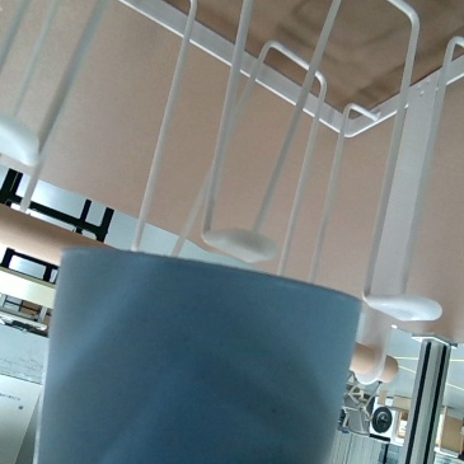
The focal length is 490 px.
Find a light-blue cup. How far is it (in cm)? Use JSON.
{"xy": [198, 374], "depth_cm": 9.2}
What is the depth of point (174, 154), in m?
0.447
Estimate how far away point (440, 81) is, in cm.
25.4
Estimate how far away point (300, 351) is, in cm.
9.8
